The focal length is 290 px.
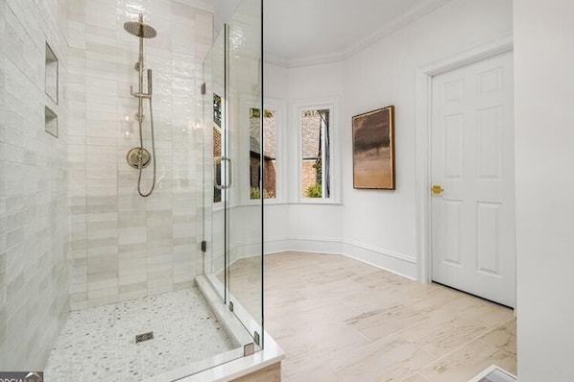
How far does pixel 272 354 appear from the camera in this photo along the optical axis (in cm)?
135

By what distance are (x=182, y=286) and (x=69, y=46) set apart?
1847 mm

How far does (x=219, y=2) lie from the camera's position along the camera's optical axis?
2391 millimetres

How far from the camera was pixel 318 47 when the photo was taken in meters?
3.38

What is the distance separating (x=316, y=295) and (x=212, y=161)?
138 centimetres

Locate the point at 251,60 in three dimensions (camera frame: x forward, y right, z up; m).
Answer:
(1.68, -0.21, 0.77)

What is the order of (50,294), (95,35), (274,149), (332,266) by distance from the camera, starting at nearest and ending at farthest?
(50,294), (95,35), (332,266), (274,149)

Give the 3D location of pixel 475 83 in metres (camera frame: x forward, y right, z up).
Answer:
(2.26, 1.51, 0.87)

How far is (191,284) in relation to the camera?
2.27 m

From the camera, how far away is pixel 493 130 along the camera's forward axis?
84.9 inches

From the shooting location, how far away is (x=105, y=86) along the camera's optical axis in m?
2.02

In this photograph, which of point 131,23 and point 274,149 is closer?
point 131,23

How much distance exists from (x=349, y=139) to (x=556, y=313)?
2.60m

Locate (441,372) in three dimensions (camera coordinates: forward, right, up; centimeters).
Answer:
(142, 76, -90)

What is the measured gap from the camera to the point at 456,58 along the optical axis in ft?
7.57

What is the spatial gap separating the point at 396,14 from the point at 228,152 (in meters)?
2.14

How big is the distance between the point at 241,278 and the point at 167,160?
112 centimetres

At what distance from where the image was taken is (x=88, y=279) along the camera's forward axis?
6.61 ft

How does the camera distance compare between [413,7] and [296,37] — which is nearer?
[413,7]

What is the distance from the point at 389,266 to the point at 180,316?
6.70 feet

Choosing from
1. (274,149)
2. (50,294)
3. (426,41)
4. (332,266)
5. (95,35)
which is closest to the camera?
(50,294)

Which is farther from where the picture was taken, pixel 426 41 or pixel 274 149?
pixel 274 149

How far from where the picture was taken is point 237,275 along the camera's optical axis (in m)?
1.83
